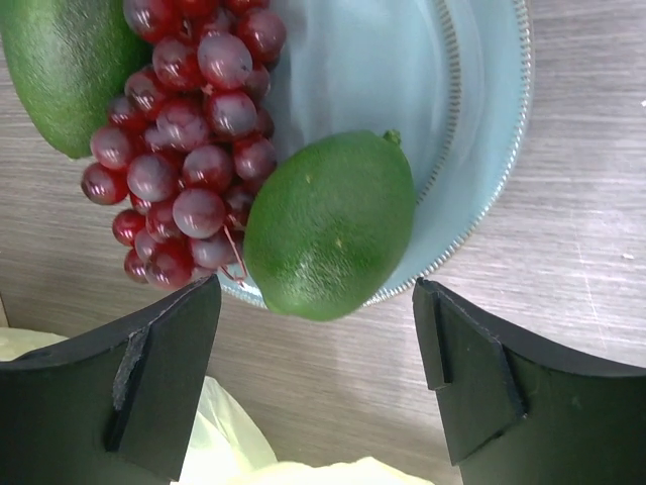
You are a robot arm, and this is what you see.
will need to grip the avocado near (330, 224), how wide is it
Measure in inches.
approximately 2.9in
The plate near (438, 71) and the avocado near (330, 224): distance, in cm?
approximately 8.3cm
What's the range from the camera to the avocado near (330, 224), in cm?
approximately 14.7cm
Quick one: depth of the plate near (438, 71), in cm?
approximately 16.7cm
